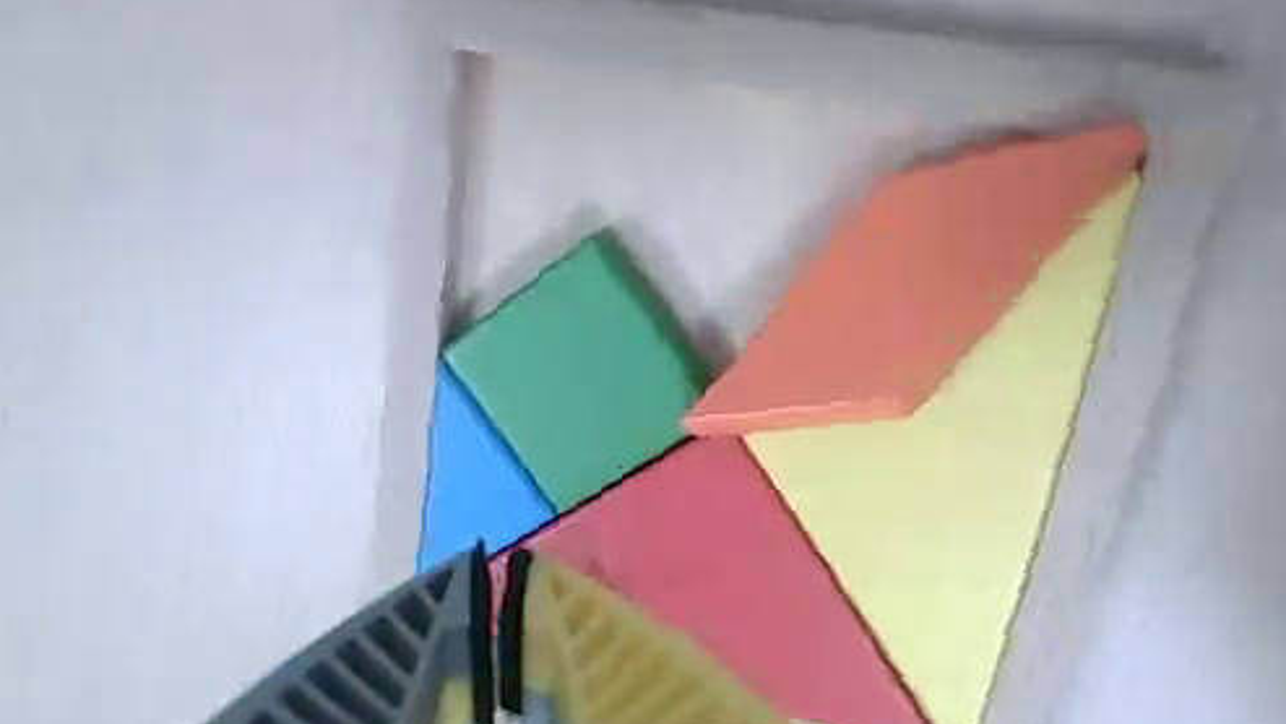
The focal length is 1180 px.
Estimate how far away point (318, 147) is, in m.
0.209
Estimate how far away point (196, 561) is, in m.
0.248
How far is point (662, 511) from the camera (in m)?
0.202
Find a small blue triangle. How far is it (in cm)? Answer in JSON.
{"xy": [472, 485], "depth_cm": 21.2}
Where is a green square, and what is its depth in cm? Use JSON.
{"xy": [576, 360], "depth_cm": 19.8}
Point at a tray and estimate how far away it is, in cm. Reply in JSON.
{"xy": [790, 22], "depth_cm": 17.7}
